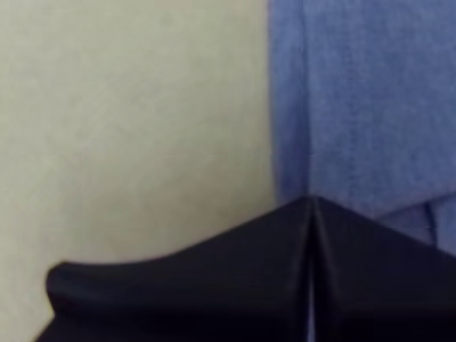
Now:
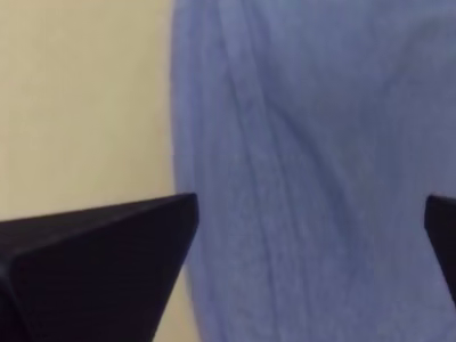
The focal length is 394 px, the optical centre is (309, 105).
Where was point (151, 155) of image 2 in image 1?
out of view
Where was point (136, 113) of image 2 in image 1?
out of view
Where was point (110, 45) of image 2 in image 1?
out of view
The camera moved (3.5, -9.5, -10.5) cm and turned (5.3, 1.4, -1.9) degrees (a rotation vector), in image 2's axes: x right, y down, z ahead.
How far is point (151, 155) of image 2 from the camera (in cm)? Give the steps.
In image 1: out of view, so can't triangulate
Depth ≈ 23.7 cm
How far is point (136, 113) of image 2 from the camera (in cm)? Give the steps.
In image 1: out of view, so can't triangulate
Depth ≈ 24.1 cm
